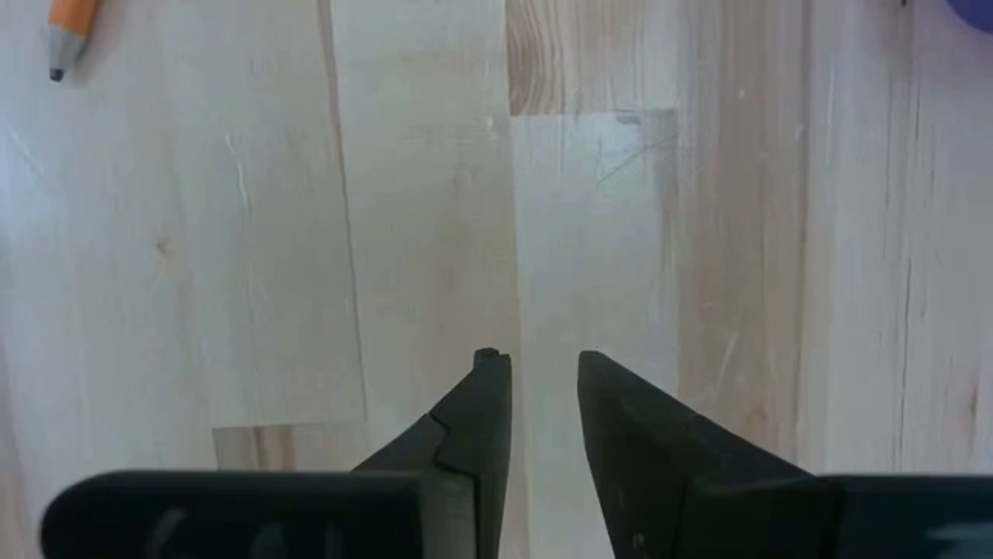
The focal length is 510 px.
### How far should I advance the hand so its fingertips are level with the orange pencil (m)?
0.039 meters

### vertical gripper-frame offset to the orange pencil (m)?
0.070 meters up

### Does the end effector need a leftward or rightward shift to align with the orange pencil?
Left

